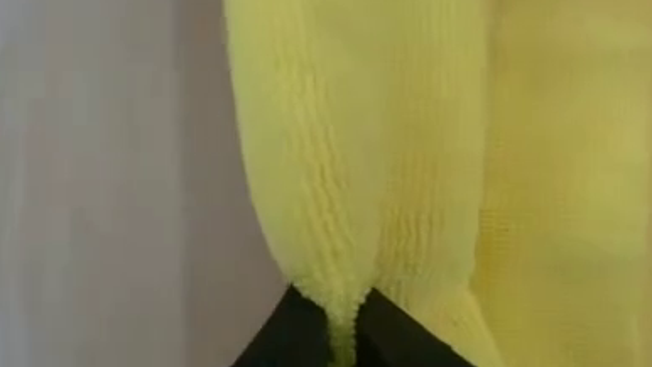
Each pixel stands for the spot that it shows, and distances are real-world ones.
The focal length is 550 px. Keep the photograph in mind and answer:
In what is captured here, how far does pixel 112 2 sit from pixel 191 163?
2.29 inches

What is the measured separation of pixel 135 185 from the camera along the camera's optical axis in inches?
6.16

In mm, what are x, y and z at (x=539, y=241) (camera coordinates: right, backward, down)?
(50, -132, 14)

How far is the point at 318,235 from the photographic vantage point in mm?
94

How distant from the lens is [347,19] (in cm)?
11.2

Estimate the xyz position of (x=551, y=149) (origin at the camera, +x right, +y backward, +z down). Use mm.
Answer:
(55, -137, -8)

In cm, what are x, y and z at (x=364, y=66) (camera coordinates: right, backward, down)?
(0.7, -11.1, -2.3)

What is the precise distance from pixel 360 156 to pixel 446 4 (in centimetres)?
4.5

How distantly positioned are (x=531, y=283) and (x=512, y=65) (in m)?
0.054

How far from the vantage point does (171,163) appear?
156 millimetres

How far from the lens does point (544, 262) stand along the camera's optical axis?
0.431 ft

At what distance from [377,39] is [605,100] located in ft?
0.210

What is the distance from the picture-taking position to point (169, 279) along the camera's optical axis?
0.151 m

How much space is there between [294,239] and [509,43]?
0.084 metres

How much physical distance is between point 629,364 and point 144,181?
0.133 m

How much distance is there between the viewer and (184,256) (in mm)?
151

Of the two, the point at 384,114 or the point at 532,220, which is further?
the point at 532,220

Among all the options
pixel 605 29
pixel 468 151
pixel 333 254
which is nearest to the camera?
pixel 333 254

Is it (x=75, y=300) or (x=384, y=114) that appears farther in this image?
(x=75, y=300)

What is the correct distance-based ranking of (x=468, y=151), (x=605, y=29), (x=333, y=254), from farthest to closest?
(x=605, y=29) → (x=468, y=151) → (x=333, y=254)

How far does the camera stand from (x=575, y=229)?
132mm

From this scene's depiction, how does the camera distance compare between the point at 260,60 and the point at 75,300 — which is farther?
the point at 75,300

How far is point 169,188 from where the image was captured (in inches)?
6.10
